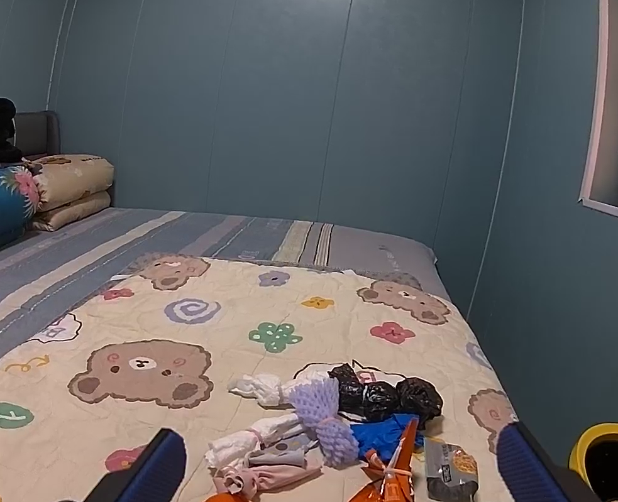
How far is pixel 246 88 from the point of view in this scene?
72.51 inches

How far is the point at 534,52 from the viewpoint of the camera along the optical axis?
1.391 meters

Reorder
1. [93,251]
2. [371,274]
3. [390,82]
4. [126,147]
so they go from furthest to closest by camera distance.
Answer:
1. [126,147]
2. [390,82]
3. [93,251]
4. [371,274]

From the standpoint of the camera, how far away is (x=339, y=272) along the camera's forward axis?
1017 mm

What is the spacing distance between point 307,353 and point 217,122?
159.9 cm

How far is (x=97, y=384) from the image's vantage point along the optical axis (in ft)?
1.609

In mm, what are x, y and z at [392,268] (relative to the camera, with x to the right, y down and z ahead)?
(281, 56, 1283)

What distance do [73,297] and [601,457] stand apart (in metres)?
1.169

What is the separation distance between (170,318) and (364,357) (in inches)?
14.92

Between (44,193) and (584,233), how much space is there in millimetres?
2041

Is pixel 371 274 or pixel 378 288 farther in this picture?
pixel 371 274

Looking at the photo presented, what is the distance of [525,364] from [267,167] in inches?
57.99

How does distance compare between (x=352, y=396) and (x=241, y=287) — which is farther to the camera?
(x=241, y=287)

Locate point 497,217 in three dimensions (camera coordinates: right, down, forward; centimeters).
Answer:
(90.9, -19.1, 172.8)

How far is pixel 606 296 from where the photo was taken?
0.765m

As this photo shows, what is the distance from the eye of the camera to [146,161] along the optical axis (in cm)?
200.6

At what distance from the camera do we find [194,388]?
0.519 metres

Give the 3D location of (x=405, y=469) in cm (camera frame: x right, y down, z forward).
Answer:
(9.7, 22.0, 33.8)

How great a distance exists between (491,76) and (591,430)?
5.702 feet

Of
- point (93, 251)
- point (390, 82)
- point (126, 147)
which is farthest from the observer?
point (126, 147)

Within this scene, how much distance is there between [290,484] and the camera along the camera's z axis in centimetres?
36.1

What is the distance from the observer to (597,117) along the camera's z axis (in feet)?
2.931

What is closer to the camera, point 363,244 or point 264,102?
point 363,244
